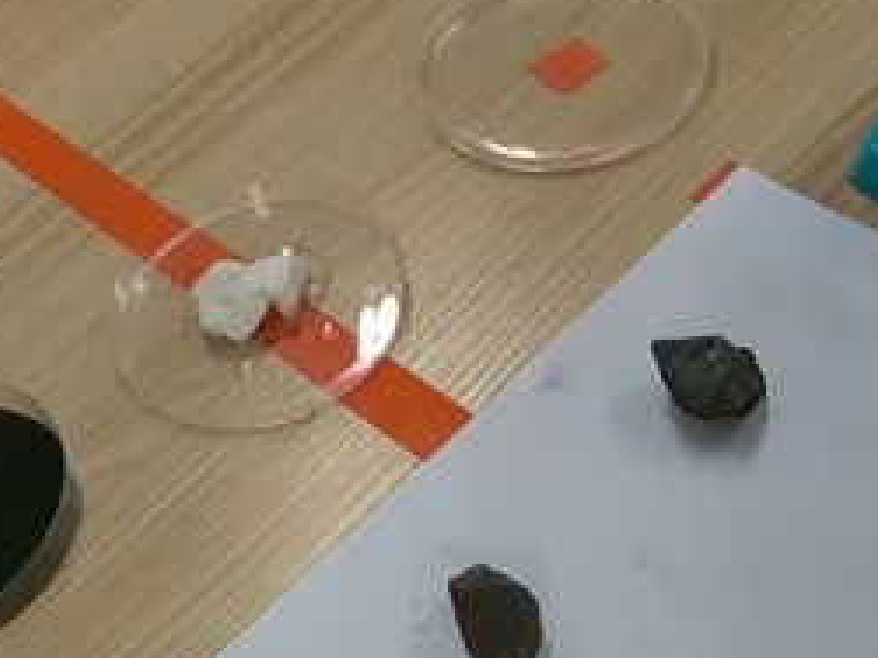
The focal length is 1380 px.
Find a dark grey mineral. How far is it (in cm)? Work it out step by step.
Pixel: (711, 372)
Edge pixels: (667, 383), (761, 372)
Size in pixels = √((761 - 667)² + (383 - 372)²) = 95 px
Physical size ≈ 2.4 cm
Distance = focal length · physical size / size in pixels = 1380 · 2.4 / 95 = 34.9 cm
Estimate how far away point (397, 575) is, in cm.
35.1
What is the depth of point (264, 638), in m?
0.35
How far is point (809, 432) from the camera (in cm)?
34.5
